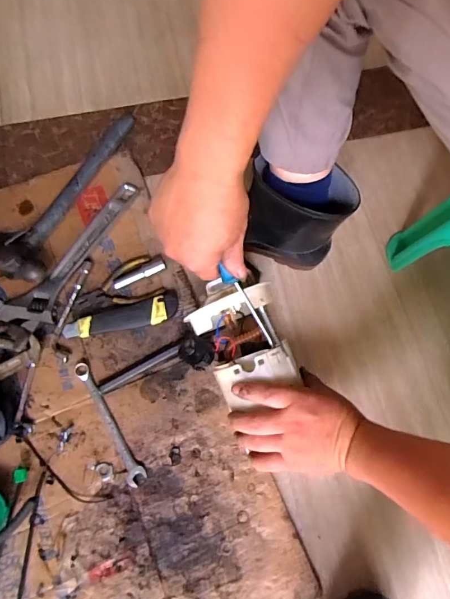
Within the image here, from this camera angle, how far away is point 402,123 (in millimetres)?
737

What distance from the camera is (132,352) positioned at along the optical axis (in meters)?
0.574

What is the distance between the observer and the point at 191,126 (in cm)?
29.2

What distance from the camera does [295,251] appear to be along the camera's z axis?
0.568 metres

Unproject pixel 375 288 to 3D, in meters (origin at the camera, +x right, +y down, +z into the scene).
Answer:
(0.235, -0.018, 0.628)

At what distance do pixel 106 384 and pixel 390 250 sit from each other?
1.565 ft

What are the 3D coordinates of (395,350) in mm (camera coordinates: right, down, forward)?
(252, 76, 597)

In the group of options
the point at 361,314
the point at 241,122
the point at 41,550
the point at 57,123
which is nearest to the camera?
the point at 241,122

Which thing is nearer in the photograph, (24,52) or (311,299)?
(311,299)

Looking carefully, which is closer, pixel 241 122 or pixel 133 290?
pixel 241 122

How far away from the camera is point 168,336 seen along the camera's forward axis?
0.579 metres

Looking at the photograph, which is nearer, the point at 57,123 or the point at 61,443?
the point at 61,443

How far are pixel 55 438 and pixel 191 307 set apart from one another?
0.251 metres

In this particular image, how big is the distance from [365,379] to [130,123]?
0.572 meters

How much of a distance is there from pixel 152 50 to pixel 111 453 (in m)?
0.724

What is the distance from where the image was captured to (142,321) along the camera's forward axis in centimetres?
57.7

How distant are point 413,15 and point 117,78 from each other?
612 mm

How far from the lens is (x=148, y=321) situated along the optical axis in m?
0.578

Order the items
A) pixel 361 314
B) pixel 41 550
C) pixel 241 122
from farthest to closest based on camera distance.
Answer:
pixel 361 314 → pixel 41 550 → pixel 241 122

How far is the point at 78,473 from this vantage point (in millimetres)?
526

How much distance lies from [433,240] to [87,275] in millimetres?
487

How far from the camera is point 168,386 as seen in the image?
1.835 ft

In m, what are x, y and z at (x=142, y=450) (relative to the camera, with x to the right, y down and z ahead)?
(-0.110, 0.200, 0.536)
